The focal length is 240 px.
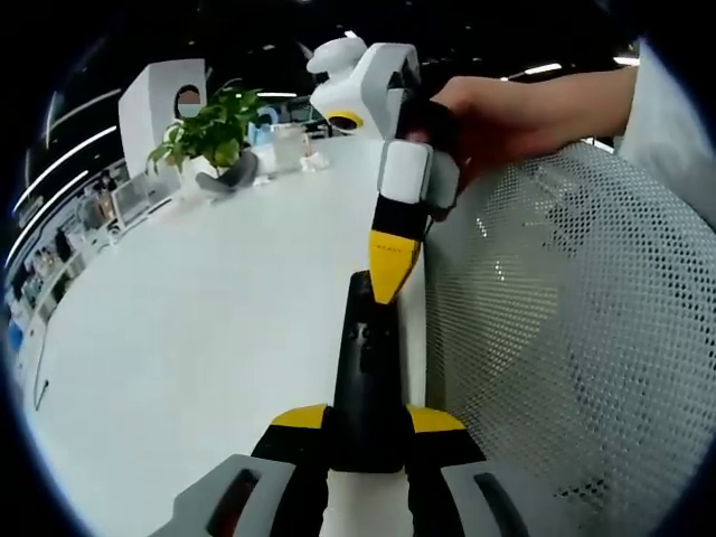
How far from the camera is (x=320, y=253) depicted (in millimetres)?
244

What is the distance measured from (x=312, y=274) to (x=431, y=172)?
0.148 meters

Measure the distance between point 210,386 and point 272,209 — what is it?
0.992ft

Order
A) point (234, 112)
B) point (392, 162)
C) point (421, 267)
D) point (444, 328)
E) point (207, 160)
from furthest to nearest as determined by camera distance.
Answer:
point (207, 160), point (234, 112), point (421, 267), point (444, 328), point (392, 162)

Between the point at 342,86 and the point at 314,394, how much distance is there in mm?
188

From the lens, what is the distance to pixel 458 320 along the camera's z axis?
0.169 metres

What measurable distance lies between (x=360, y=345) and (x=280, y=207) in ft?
1.028

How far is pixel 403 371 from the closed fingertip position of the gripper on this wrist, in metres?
0.029

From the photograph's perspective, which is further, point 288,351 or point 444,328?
point 444,328

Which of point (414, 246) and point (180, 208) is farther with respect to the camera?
point (180, 208)

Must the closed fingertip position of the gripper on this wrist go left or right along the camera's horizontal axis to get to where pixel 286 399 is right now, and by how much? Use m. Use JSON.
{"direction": "left", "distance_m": 0.049}

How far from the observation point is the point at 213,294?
20.5cm

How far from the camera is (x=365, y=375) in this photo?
11.2 centimetres

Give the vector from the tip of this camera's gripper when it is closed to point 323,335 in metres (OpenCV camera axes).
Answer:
(-0.031, -0.016, 0.042)

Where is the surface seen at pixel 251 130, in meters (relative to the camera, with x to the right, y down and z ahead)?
(-0.305, -0.403, 0.452)

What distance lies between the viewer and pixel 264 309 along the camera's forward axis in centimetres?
18.7

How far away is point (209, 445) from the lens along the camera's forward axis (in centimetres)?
9.8

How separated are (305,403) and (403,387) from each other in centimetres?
6.0

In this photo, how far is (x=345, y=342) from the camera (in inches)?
5.39

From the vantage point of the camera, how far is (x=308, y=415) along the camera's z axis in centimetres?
8.8

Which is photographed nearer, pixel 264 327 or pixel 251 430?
pixel 251 430

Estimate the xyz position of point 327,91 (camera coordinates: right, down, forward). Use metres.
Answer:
(-0.027, -0.124, 0.110)

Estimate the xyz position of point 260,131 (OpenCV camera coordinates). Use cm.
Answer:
(-28.3, -40.1, 46.3)

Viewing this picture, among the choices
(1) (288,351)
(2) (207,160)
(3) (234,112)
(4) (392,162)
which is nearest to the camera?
(4) (392,162)

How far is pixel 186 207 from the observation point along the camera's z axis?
47.2 cm

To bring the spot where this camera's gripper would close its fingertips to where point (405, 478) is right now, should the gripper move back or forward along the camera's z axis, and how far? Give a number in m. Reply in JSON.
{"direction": "back", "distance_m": 0.032}

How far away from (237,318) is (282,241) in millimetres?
122
